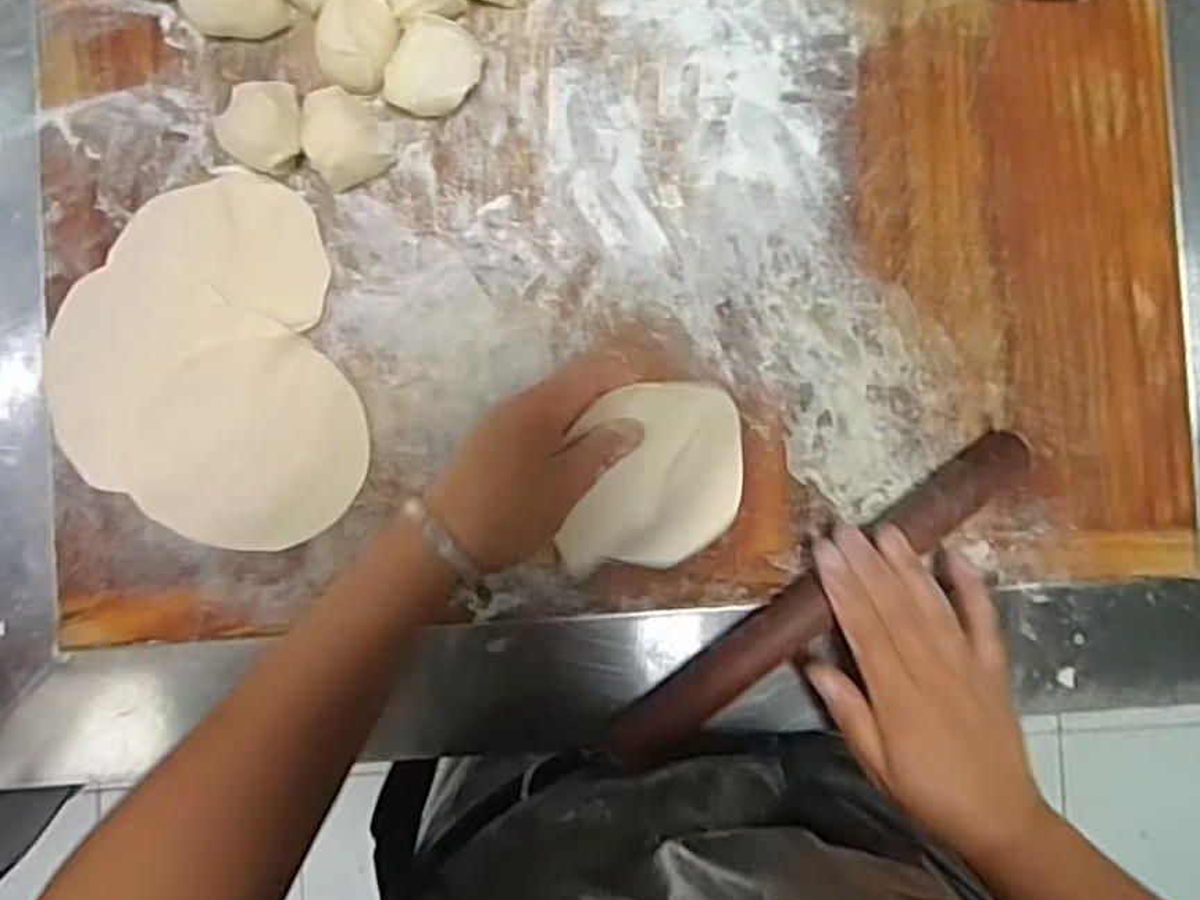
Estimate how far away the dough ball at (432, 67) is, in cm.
43.8
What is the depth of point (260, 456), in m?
0.44
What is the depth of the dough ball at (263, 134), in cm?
43.0
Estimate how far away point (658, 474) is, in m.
0.41
